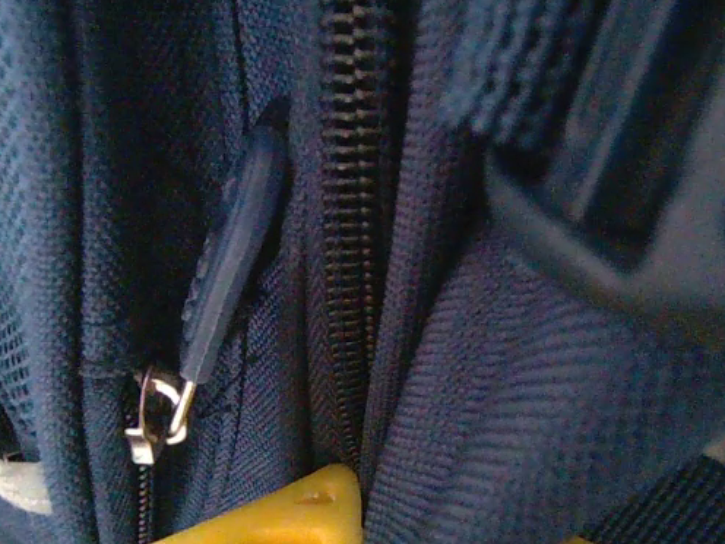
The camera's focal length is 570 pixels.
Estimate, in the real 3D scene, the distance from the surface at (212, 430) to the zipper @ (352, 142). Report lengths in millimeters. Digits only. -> 53
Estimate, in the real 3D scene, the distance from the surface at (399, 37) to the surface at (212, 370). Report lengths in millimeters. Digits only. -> 56
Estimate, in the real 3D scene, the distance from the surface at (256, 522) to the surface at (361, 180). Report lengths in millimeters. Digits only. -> 45
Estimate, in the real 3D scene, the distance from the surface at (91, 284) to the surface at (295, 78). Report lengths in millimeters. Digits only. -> 39
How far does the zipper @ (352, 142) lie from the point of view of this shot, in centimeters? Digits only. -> 7.2
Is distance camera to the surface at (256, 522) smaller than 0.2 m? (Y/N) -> Y
